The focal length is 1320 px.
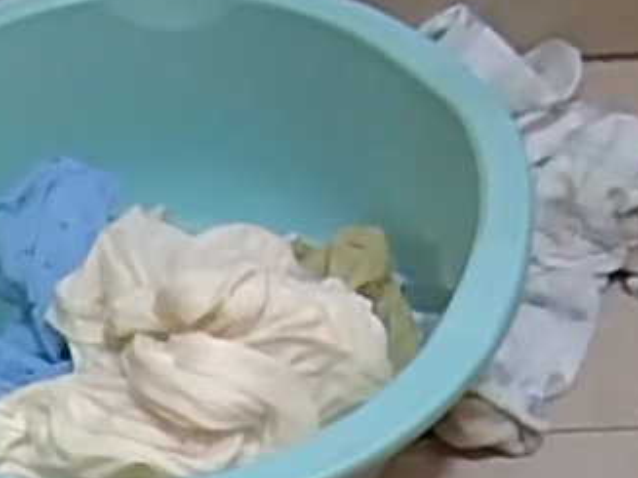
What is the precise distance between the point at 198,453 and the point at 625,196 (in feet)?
1.134

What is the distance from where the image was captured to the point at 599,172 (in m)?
0.797

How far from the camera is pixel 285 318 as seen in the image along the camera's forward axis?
577 mm

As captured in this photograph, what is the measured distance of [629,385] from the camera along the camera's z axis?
759 mm

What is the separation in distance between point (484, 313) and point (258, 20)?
10.24 inches

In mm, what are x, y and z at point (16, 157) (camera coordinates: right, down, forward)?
(-177, -48, 772)

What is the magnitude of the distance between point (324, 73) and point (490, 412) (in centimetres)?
21.7

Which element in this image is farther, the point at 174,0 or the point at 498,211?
the point at 174,0

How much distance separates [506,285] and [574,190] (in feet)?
0.769

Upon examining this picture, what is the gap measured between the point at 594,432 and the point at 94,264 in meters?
0.296

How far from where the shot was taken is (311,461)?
543 millimetres

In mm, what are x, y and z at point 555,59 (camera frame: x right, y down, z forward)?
(164, -125, 918)

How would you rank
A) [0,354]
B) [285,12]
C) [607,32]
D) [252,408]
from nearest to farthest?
[252,408], [0,354], [285,12], [607,32]

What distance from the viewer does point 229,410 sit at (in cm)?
54.7

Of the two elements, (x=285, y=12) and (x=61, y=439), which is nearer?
(x=61, y=439)

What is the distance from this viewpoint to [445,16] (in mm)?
890

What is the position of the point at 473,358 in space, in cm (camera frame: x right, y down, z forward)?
(6.7, 5.2, 57.5)

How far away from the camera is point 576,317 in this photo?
2.564 feet

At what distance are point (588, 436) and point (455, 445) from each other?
0.262 feet

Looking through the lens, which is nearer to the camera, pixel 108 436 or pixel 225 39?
pixel 108 436

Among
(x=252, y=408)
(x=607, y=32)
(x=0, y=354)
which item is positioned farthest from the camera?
(x=607, y=32)

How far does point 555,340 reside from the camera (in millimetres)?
773

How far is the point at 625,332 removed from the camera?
78.0 centimetres
